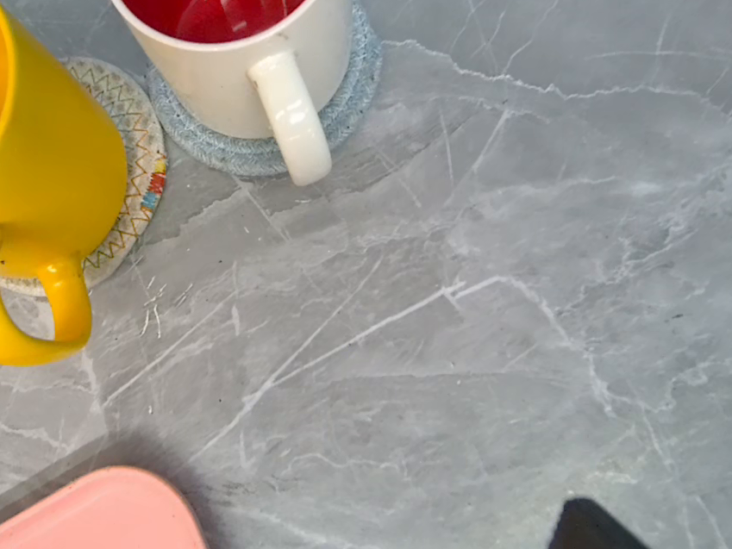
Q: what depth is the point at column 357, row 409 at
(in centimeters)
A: 23.9
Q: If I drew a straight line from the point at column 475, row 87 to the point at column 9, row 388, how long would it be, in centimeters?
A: 23.7
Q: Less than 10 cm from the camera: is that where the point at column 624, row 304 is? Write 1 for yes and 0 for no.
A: 0
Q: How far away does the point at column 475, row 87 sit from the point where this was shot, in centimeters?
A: 25.7
